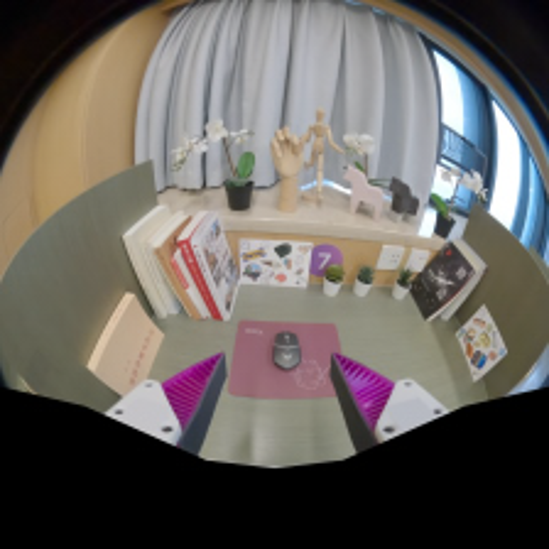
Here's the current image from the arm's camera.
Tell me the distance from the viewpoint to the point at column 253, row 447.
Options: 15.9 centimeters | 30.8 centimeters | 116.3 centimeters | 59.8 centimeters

30.8 centimeters

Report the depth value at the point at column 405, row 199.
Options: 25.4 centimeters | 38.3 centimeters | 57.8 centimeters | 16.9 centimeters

57.8 centimeters

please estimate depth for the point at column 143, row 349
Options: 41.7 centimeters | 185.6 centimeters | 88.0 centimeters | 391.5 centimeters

41.7 centimeters

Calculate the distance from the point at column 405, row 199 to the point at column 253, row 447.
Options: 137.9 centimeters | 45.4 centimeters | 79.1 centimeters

79.1 centimeters

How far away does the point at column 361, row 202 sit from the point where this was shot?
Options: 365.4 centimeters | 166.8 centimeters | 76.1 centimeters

76.1 centimeters

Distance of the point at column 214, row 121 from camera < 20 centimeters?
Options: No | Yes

No

